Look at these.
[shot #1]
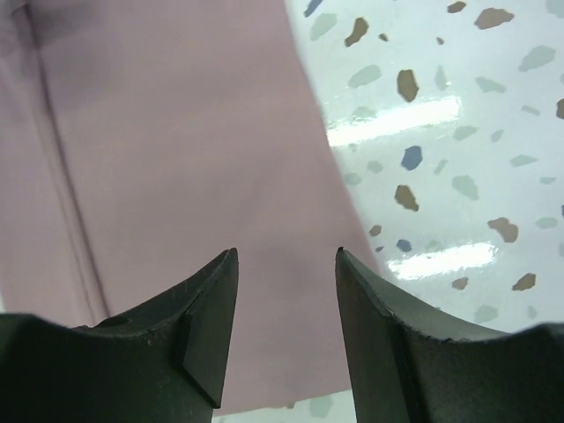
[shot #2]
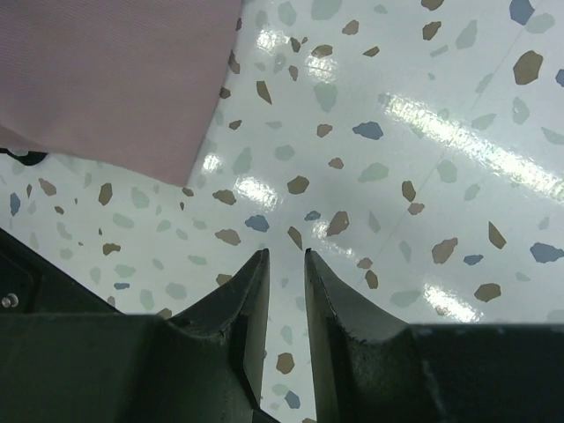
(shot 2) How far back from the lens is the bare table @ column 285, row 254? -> Estimated at 25.8 cm.
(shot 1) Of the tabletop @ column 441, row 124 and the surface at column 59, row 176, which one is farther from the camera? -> The farther one is the surface at column 59, row 176.
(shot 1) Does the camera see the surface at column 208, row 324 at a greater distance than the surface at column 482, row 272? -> no
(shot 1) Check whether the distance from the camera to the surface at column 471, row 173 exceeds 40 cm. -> no
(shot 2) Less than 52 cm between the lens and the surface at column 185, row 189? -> yes
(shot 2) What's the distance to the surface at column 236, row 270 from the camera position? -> It's about 27.0 cm away.
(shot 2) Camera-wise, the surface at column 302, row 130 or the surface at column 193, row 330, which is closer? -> The surface at column 193, row 330 is nearer.
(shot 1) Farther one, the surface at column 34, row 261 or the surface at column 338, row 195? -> The surface at column 34, row 261, I'd say.
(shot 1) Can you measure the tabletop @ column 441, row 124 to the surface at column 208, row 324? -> Just about 19.0 cm.
